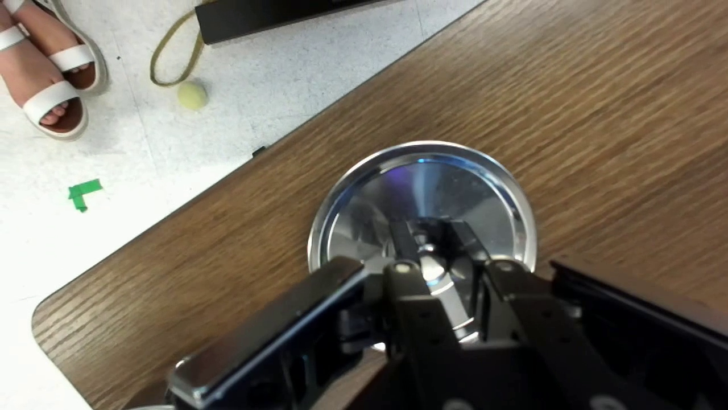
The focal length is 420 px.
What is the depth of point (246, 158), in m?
0.864
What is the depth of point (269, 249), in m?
0.189
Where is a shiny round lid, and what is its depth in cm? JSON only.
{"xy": [425, 178], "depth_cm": 17.3}
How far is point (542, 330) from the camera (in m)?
0.090
